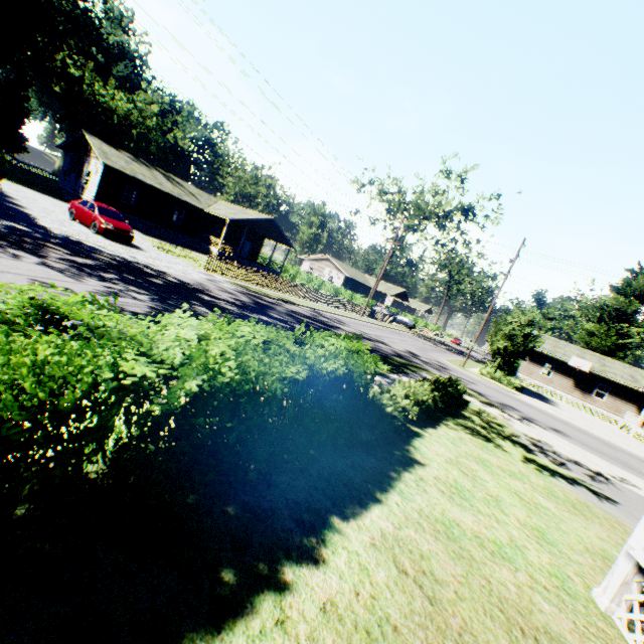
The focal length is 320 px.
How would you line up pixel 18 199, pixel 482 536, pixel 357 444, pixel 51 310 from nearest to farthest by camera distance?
pixel 51 310 < pixel 482 536 < pixel 357 444 < pixel 18 199

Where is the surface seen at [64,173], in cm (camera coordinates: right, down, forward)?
(-2635, -1521, 3300)

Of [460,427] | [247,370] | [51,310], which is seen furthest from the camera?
[460,427]

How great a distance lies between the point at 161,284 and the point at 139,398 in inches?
455

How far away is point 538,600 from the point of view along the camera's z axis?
4137 millimetres

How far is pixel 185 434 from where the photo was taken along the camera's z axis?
279cm

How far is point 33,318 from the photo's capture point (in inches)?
99.4

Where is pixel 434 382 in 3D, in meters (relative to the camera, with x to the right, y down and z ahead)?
(3.83, 2.08, 10.99)

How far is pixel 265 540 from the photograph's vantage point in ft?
11.0

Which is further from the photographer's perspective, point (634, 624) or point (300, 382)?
point (634, 624)

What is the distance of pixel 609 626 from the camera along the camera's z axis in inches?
165

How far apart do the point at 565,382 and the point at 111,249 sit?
1713 inches

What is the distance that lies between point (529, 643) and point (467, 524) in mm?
1712

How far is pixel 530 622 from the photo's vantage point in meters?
3.73

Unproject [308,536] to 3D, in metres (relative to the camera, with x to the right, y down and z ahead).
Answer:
(-0.15, 2.42, 3.63)

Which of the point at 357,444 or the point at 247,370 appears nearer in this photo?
the point at 247,370

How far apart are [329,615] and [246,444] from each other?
171 cm

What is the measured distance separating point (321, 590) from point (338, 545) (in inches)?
24.9

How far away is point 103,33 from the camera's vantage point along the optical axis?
6494cm

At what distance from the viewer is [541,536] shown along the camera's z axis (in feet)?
18.7

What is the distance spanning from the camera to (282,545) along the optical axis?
11.1 ft

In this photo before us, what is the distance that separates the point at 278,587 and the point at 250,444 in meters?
1.27

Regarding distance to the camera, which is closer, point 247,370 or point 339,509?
point 247,370
